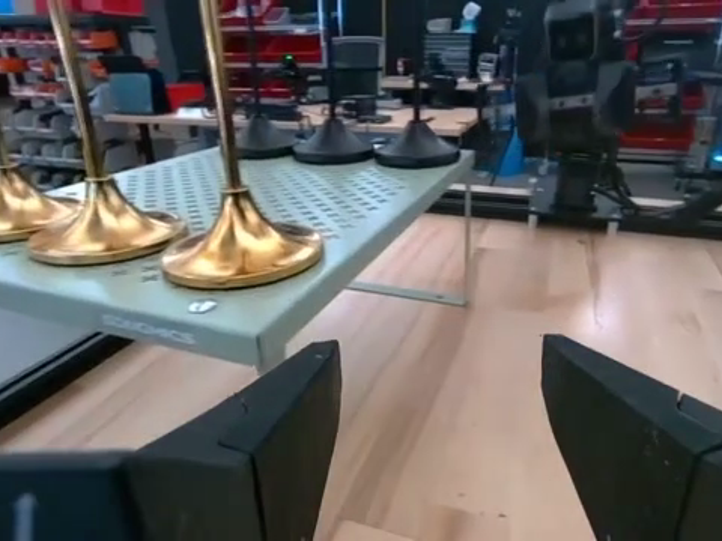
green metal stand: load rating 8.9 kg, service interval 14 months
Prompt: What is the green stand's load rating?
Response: 8.9 kg

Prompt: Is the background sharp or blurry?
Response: Somewhat blurry

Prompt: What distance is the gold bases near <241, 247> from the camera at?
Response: 0.195 metres

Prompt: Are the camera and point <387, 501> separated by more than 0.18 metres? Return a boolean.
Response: True

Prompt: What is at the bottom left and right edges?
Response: Those are the dark jaws of a gripper.

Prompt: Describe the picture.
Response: A gripper's dark jaws are over a light wooden surface, beside a pale green metal stand holding gold and black round-based poles, with a cluttered workshop behind.

